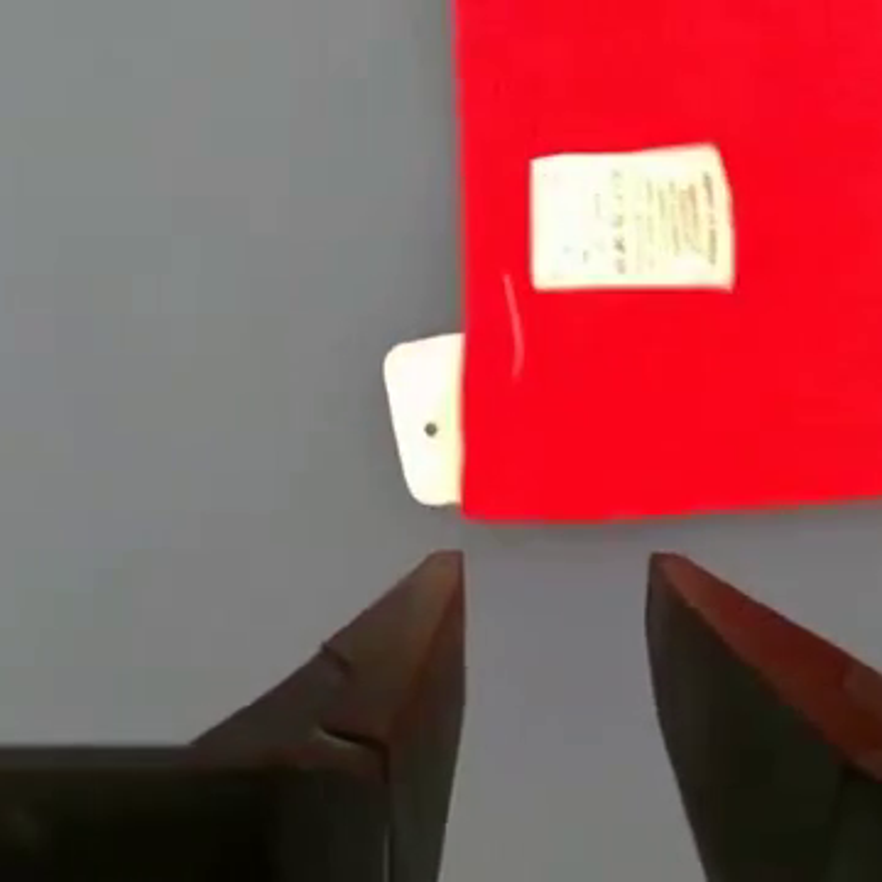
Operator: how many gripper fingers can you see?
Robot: Two gripper fingers are visible.
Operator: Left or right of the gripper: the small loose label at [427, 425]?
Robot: left
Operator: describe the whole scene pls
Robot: A bright red, flat item fills the upper right of the view, with a white printed label on it and a white tag with a small hole sticking out past its left edge. It's lying on a plain grey surface. The dark fingers of a gripper come in from the bottom, open and not holding anything.
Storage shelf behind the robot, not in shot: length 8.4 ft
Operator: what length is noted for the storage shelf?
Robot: The storage shelf's length is noted as 8.4 ft.
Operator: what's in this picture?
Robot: A wrist-camera view of a flat, bright red item with white labels on a grey surface, with dark gripper fingers at the bottom.
